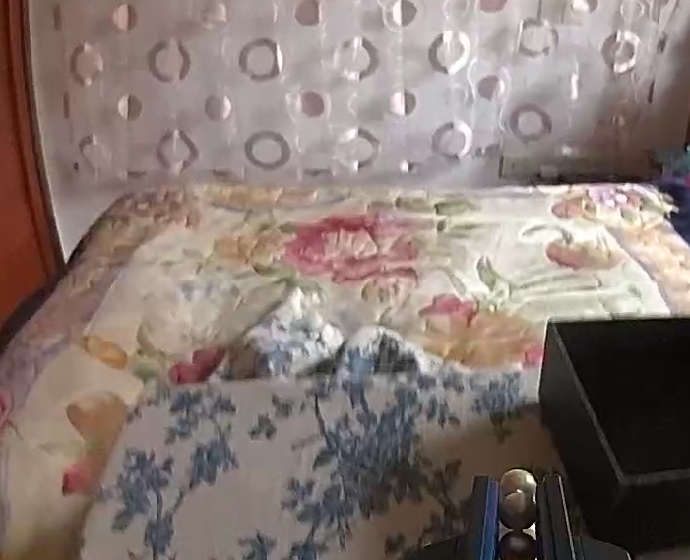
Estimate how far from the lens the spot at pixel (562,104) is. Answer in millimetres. 2000 millimetres
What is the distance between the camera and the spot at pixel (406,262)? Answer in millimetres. 1138 millimetres
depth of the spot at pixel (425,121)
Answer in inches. 81.0 inches
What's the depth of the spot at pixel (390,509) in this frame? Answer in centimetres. 28.4 centimetres
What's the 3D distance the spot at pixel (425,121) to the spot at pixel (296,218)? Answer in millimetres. 920 millimetres
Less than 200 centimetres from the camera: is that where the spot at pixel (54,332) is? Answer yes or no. Yes
